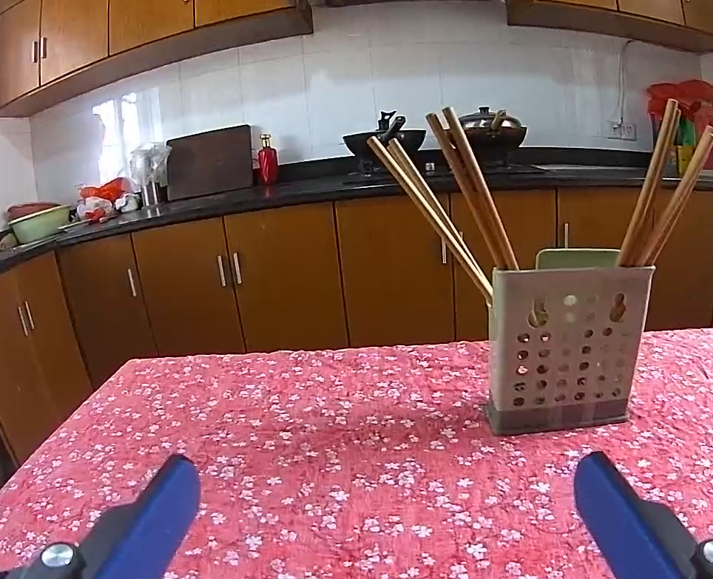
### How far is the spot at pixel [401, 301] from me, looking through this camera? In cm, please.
Close to 157.6cm.

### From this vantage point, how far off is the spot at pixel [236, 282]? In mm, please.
The camera is 1574mm from the spot at pixel [236, 282].

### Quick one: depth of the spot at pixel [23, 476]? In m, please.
0.332m, roughly.

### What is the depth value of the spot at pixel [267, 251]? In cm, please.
Maybe 154.2cm.

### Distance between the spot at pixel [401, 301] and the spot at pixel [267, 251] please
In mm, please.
I'd say 496mm.

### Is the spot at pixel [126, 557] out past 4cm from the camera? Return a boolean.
True

